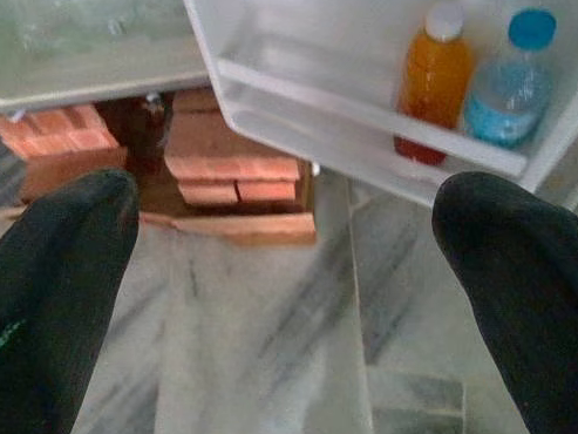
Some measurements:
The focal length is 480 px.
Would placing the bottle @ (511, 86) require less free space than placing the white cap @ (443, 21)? no
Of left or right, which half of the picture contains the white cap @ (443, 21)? right
